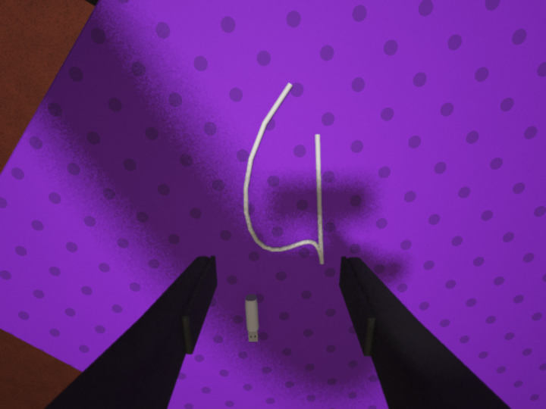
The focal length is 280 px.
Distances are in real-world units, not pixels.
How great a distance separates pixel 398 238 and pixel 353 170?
0.227 ft

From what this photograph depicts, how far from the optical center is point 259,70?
186 millimetres

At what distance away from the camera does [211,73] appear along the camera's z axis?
7.33 inches

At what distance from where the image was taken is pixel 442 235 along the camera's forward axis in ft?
0.744

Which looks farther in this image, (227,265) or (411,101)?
(227,265)

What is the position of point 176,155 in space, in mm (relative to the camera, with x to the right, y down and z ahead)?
(-69, -35, 203)

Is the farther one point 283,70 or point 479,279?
point 479,279

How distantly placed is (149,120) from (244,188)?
80 mm

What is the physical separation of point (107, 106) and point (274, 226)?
0.472ft

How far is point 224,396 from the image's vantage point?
11.07 inches

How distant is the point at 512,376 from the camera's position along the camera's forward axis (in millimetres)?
278

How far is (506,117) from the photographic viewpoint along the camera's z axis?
0.648 feet

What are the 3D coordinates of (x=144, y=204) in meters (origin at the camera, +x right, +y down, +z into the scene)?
(-0.097, 0.000, 0.215)

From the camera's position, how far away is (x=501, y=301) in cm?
24.8

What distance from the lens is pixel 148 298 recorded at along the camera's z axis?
0.795 ft

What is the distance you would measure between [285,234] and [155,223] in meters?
0.101

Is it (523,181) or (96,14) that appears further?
(523,181)

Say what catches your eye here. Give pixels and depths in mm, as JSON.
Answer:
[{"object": "plug", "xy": [252, 316], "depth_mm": 238}]
